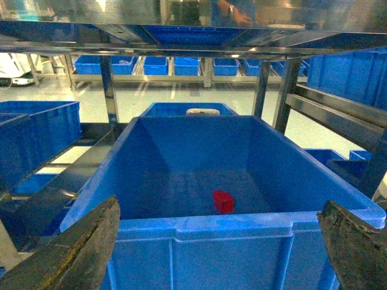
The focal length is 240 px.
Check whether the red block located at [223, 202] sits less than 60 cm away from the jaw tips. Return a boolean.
True
